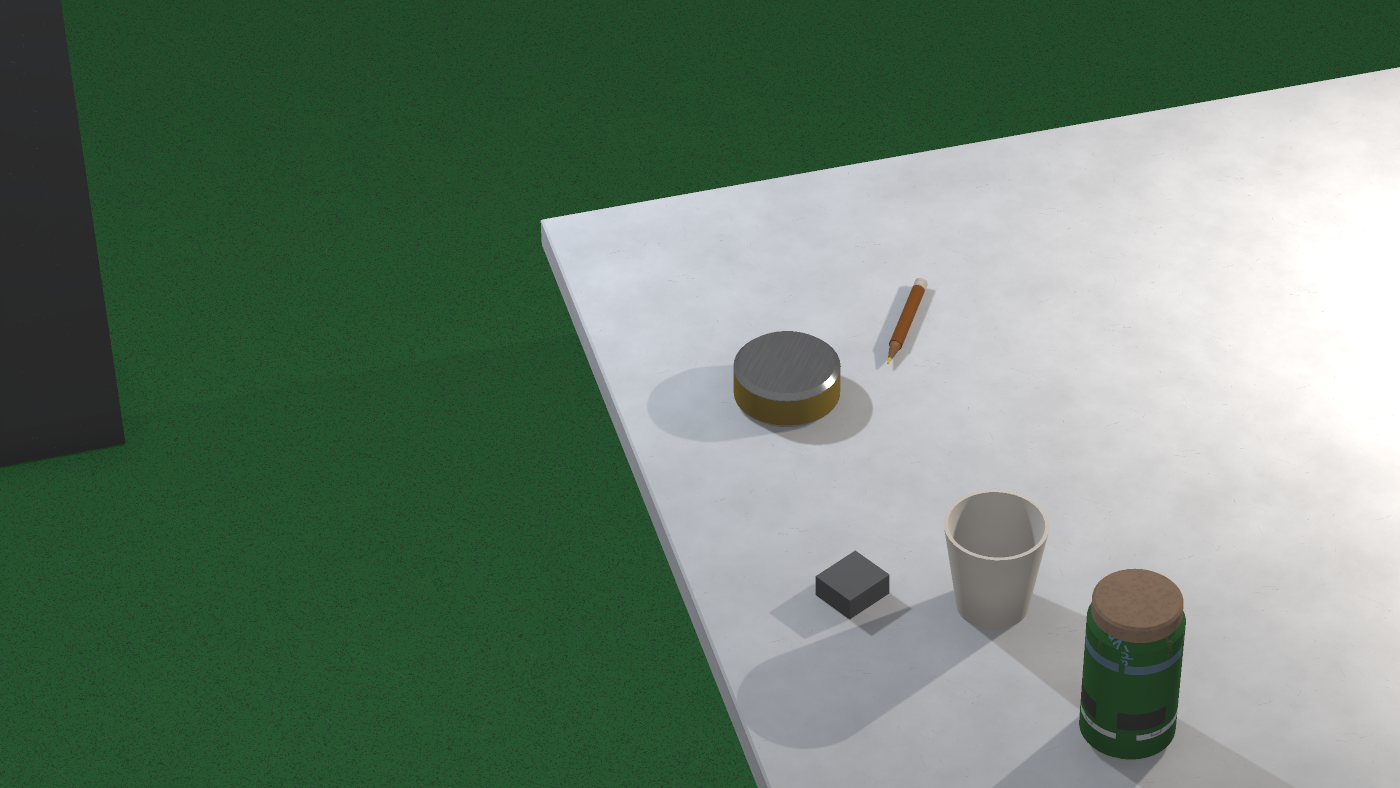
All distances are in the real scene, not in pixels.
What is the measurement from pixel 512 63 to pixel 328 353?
57.7 cm

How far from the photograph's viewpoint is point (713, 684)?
380.7 centimetres

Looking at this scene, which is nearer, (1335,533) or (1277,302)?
(1335,533)

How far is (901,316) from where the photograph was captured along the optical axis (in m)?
3.104

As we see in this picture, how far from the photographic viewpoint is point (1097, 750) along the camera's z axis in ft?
8.965

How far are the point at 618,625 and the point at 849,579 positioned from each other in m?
1.044

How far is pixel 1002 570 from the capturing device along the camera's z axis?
278.5 centimetres

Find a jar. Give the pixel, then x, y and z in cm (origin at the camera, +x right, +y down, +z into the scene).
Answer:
(1132,664), at (30.2, 18.9, 266.5)

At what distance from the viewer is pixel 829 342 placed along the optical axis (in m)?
3.095

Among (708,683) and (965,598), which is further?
(708,683)

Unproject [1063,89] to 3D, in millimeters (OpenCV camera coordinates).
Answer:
(435, -364, 4570)

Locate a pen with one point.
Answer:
(906, 317)

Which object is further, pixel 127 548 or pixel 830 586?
pixel 127 548

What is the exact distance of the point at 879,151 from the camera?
4480mm

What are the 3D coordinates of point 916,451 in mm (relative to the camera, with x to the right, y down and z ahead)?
(170, 45, 2992)

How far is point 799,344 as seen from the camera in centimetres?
303.9

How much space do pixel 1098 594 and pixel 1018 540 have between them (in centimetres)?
18.1

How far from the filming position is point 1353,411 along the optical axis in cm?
302.2

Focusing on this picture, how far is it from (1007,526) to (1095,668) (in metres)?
0.191
